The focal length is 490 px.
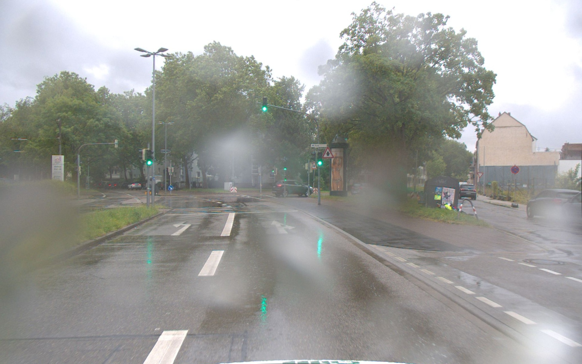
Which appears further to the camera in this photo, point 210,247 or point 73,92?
point 73,92

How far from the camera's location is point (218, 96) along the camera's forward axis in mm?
65275

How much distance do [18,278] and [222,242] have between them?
16.9 ft

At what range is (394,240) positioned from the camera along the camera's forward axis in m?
12.5

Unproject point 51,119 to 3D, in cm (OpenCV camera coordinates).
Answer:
(-3184, -736, 6366)

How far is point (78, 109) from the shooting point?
65.0m

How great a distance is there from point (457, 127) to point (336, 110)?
7.73 m

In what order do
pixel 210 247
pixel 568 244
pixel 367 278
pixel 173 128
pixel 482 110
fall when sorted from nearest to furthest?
pixel 367 278, pixel 210 247, pixel 568 244, pixel 482 110, pixel 173 128

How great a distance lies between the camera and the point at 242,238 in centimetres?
1332

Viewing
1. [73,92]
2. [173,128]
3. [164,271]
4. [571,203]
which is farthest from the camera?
[73,92]

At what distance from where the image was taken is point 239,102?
6744 cm

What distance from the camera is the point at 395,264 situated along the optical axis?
9235 mm

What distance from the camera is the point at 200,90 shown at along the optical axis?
6632 cm

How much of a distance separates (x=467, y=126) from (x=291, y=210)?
16.6 m

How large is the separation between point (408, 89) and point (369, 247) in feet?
43.4

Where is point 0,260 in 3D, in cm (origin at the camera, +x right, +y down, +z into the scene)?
(-517, 136, 857)

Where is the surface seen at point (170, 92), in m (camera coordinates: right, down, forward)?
(-18.08, -11.93, 70.44)

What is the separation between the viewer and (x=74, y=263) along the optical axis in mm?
10872

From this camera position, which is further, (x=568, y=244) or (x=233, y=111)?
(x=233, y=111)

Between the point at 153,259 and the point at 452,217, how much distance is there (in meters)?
11.5

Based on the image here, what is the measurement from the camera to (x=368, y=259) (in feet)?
31.5

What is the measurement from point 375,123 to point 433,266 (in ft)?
70.4

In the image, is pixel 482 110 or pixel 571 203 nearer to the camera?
pixel 571 203
